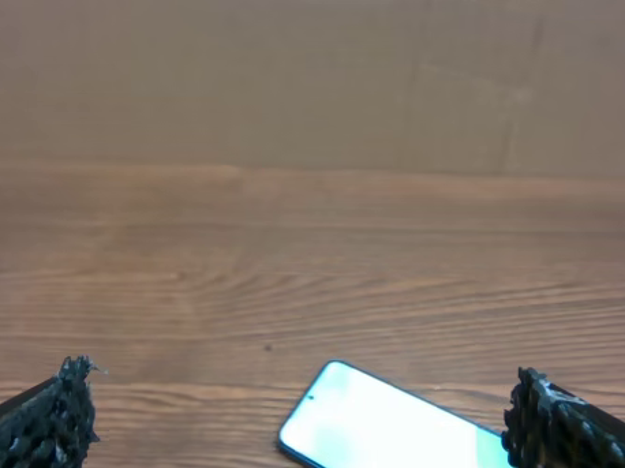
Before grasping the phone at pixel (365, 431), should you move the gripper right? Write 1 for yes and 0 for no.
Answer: 1
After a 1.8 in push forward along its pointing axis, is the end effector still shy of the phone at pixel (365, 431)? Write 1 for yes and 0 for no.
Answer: 1
